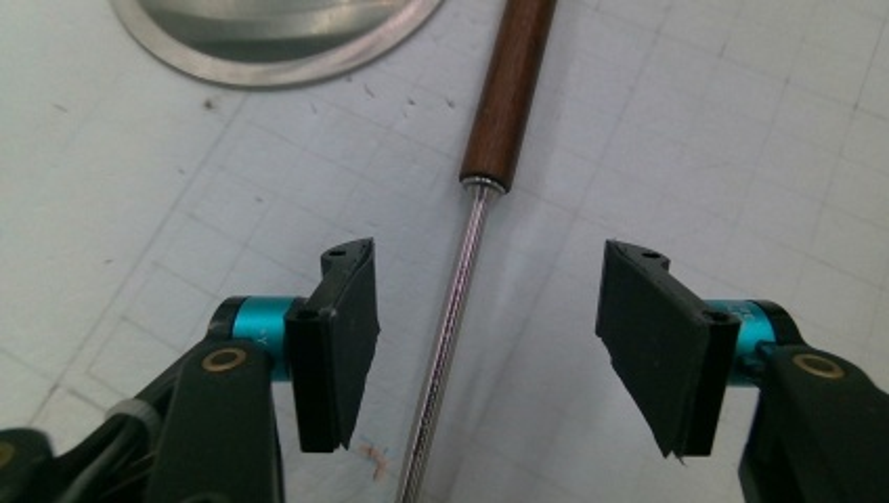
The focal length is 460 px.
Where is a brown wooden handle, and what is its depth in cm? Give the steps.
Position in the image: (514, 68)
Edges: (486, 85), (531, 96)
Span in the image = √((531 - 486)² + (96 - 85)²) = 46 px
Real span ≈ 1.5 cm
Depth = focal length × real span / span in the image = 460 × 1.5 / 46 = 15.0 cm
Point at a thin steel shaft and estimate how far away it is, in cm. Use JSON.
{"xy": [485, 191], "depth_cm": 14.8}
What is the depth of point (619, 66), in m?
0.165
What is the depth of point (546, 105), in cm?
16.3
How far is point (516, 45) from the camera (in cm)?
15.3
